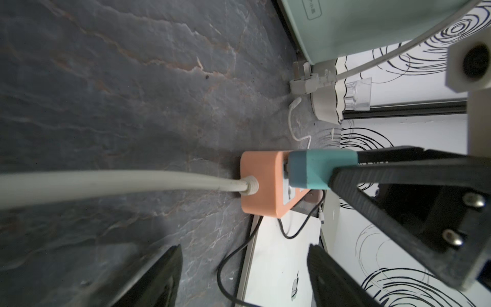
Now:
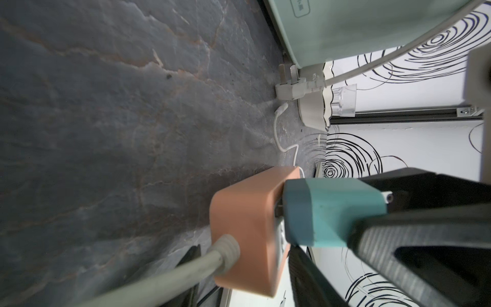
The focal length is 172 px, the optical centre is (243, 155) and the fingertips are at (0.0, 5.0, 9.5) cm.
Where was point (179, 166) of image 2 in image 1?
[213, 147]
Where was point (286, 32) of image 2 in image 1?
[300, 33]
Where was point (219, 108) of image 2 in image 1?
[242, 101]
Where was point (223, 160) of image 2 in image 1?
[245, 145]
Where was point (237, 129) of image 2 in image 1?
[256, 120]
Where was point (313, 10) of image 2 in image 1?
[324, 12]
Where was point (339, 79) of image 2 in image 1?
[350, 73]
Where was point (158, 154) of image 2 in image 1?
[200, 137]
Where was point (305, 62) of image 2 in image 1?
[317, 58]
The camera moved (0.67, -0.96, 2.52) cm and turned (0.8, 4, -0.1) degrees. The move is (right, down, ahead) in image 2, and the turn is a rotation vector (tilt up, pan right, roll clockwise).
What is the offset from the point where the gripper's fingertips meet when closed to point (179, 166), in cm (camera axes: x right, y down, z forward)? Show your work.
In image 1: (213, 147)
Lens distortion: small
Without the rotation = (213, 147) rotated by (-0.8, -4, 0.1) degrees = (200, 149)
Parallax in x = 200 - 179 = 21 px
Pixels from centre = 200 - 243 = -43 px
Depth = (focal length * move right - pixels from centre * move ahead) / parallax = (172 * 0.67 - (-43) * 2.52) / 21 = (115.24 - (-108.36)) / 21 = 223.6 / 21 = 10.6 cm
Right of the camera = (x - centre x) * depth / focal length = (179 - 243) * 10.6 / 172 = -3.9 cm
Down from the camera = (y - centre y) * depth / focal length = (166 - 155) * 10.6 / 172 = 0.7 cm
From the fingertips = (right, down, depth) - fingertips = (-3.9, 0.7, 10.6) - (0.0, 5.0, 9.5) = (-3.9, -4.3, 1.1) cm
Between the fingers? no
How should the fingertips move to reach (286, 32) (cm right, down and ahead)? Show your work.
In image 1: (300, 33)
Lens distortion: small
Without the rotation = (300, 33) rotated by (-0.8, -4, 0.1) degrees = (287, 39)
Parallax in y = 39 - 32 = 7 px, too small to triangulate
Estimated depth: about 17.7 cm
Right of the camera: about 4.4 cm
Down from the camera: about -11.9 cm
From the fingertips = (right, down, depth) - fingertips = (4.4, -11.9, 17.7) - (0.0, 5.0, 9.5) = (4.4, -16.9, 8.2) cm
Between the fingers? no
